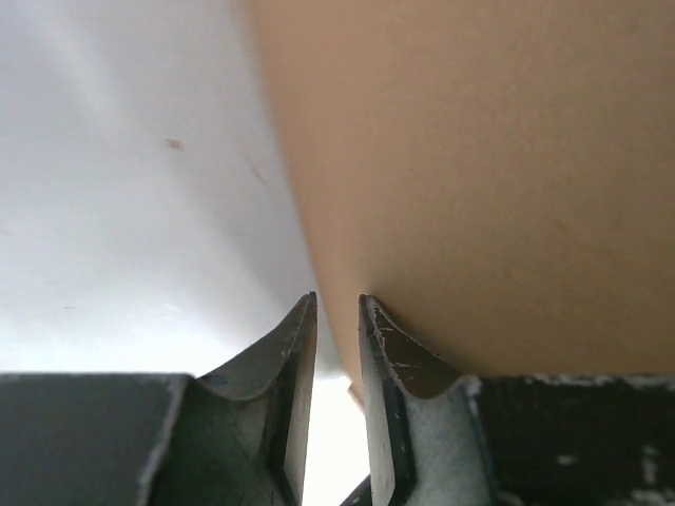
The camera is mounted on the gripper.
[request] How far into the scene is the surface at (421, 380), counting from the camera, in centimetres? No need to be exact.
[reply] The surface at (421, 380) sits about 7 cm away.
[request] From the camera, how far is the surface at (185, 283), in centimetres? No need to be exact.
[reply] Depth: 17 cm.
[request] In terms of depth, which comes first from the camera: the surface at (31, 253) or the surface at (232, 257)?
[reply] Looks like the surface at (31, 253).
[request] Give an estimate of the distance between the surface at (176, 359) and the surface at (31, 253). Measure in centimetres. No need to be exact.
[reply] 7 cm or so.
[request] Depth to the surface at (257, 176), please. Measure in centimetres. No need to be exact.
[reply] About 18 cm from the camera.
[request] depth from camera for the surface at (266, 38)
Measure in centimetres. No need to be exact.
[reply] Estimated at 16 cm.
